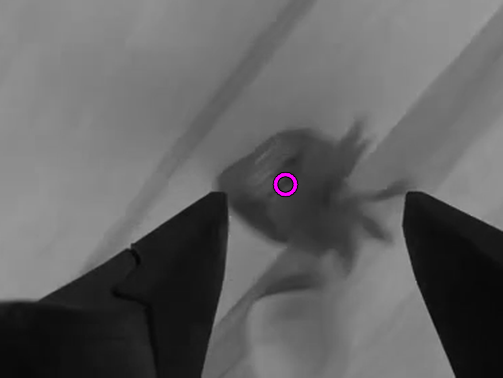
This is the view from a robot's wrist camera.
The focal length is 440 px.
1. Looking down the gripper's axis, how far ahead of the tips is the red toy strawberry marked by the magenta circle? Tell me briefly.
Around 0.6 inches forward.
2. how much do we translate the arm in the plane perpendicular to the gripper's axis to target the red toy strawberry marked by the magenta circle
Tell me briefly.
That's 0.3 inches left and 0.0 inches up.
